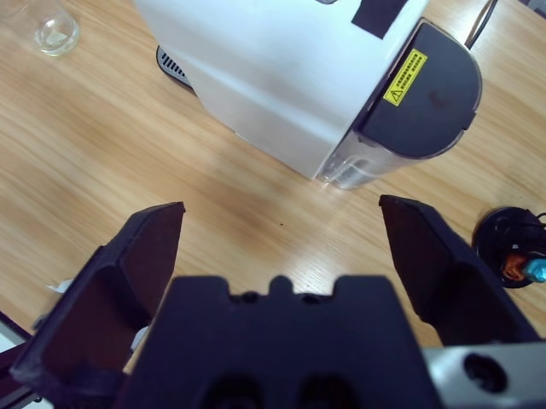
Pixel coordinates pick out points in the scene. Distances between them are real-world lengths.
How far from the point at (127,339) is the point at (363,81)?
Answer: 0.168 m.
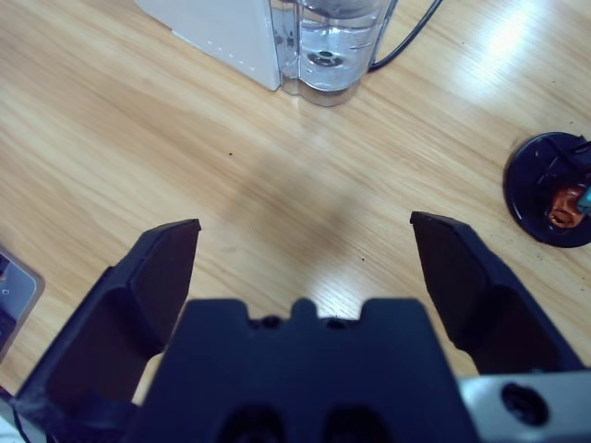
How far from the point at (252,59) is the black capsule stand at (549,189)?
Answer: 0.288 m.
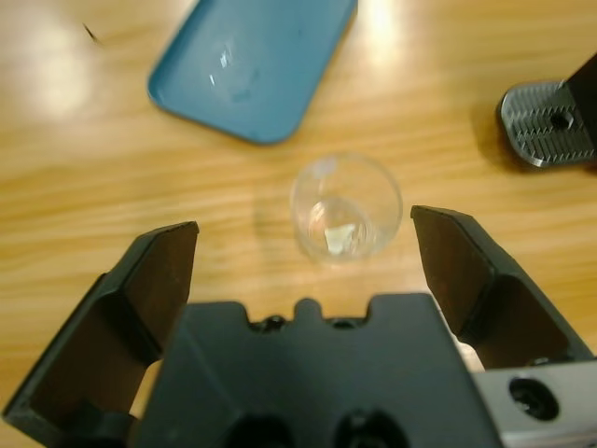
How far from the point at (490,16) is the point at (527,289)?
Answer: 0.383 m.
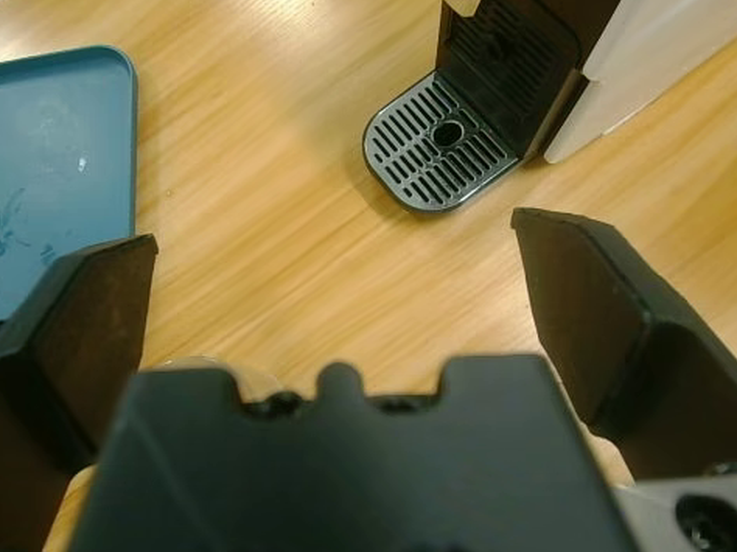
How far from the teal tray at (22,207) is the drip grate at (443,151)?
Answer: 0.315 m.
